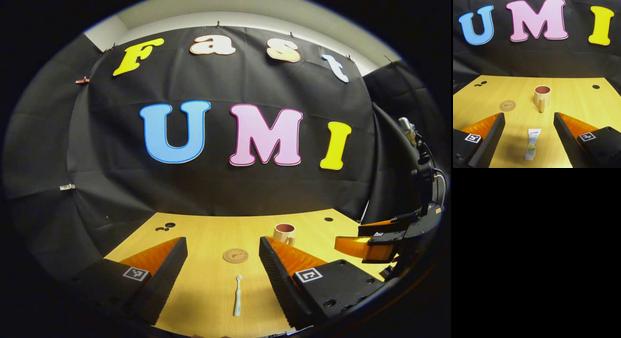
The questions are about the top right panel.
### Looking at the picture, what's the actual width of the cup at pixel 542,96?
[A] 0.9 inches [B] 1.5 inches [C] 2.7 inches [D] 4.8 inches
C

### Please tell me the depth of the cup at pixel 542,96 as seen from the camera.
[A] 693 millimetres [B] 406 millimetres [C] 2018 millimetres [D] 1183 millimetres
B

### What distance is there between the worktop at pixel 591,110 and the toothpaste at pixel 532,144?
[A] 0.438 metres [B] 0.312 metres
B

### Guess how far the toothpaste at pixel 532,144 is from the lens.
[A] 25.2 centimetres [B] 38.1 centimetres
A

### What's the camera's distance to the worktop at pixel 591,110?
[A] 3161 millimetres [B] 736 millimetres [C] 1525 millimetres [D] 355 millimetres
D

